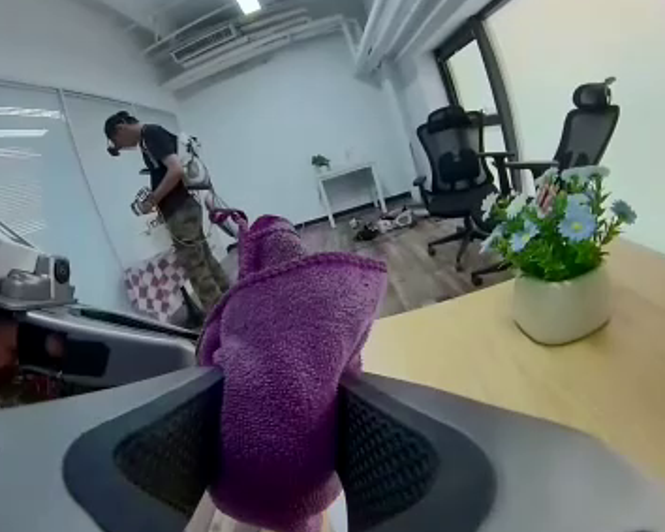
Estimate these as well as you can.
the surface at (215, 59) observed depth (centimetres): 310.1
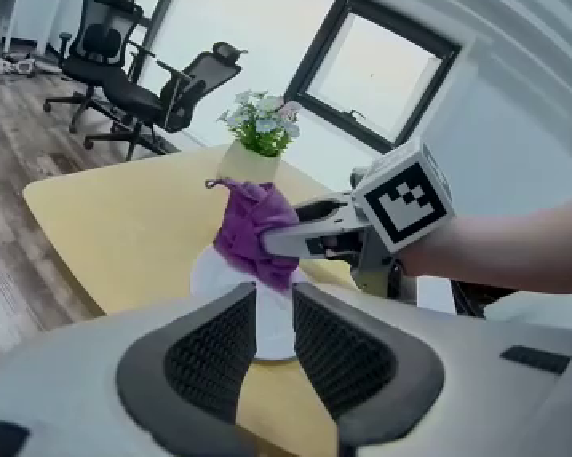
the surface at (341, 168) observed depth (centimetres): 181.8
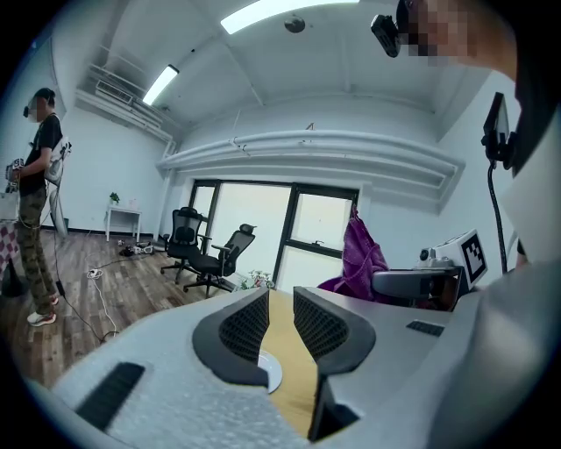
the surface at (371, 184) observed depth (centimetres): 134.9
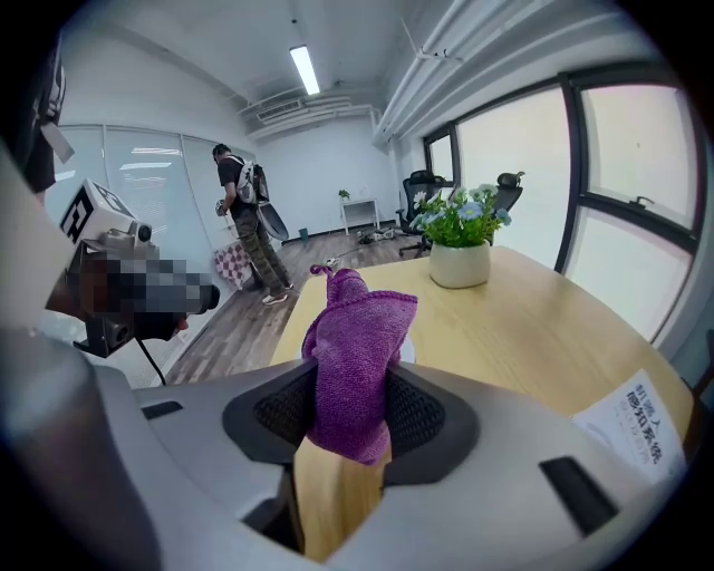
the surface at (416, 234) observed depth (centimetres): 181.5
